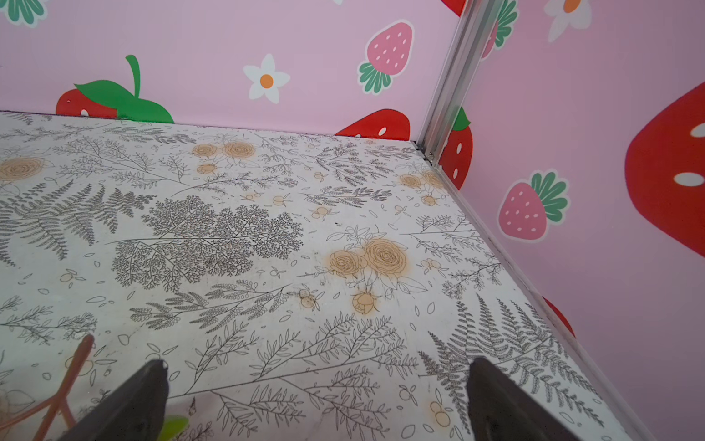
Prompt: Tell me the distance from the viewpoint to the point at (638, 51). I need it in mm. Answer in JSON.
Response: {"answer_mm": 277}

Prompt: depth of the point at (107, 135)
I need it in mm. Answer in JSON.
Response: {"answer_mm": 330}

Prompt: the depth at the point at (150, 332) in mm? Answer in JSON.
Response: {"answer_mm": 192}

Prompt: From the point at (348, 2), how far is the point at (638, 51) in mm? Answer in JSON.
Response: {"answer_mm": 297}

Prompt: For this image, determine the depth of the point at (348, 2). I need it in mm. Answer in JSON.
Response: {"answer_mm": 386}

